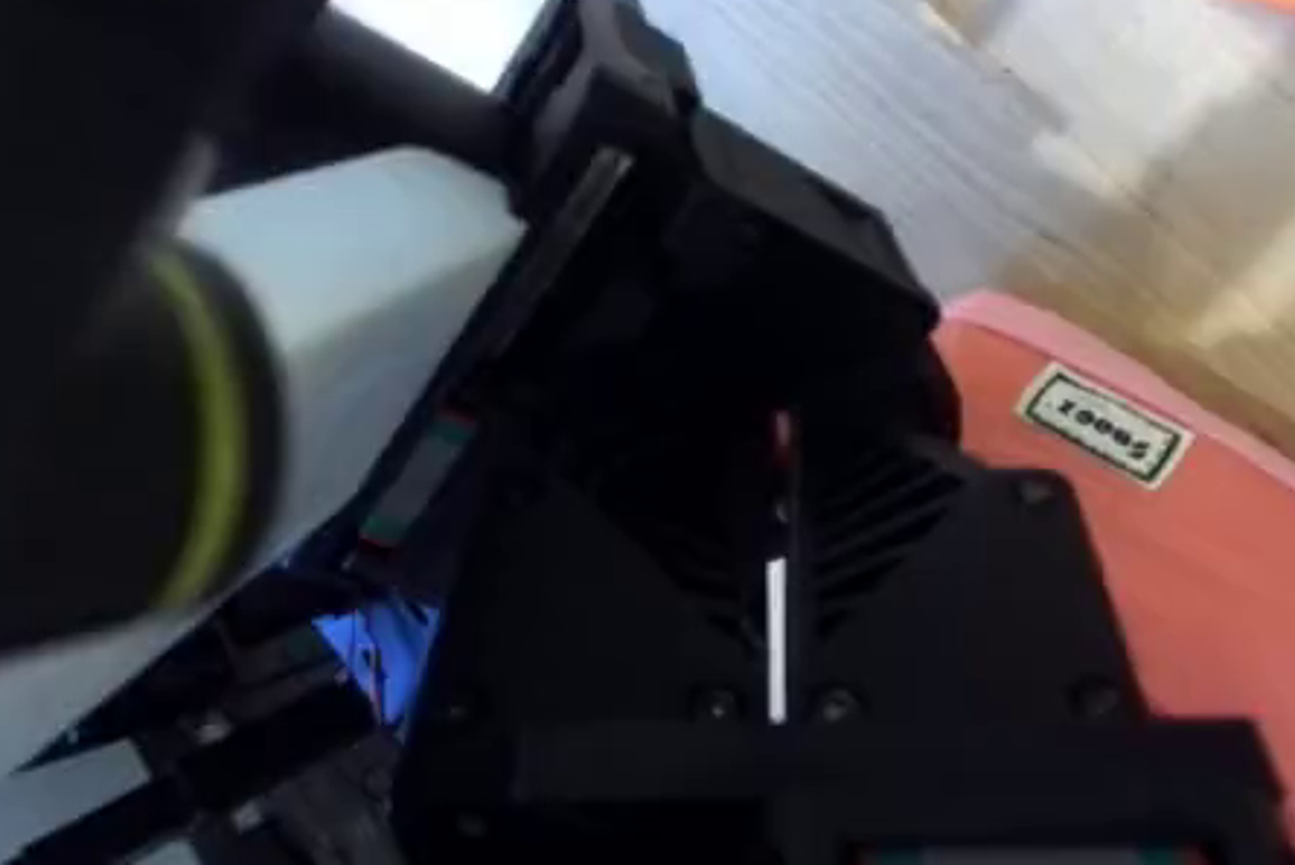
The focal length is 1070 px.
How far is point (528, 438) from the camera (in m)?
0.193
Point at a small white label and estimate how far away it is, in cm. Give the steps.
Position in the image: (1139, 441)
Edges: (1027, 388), (1178, 464)
Span in pixels = sqrt((1178 - 1027)**2 + (464 - 388)**2) = 169 px
True span ~ 3.7 cm
Distance from the camera = focal length * true span / span in pixels = 1070 * 3.7 / 169 = 23.4 cm
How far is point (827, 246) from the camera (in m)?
0.195
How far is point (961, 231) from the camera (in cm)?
29.9
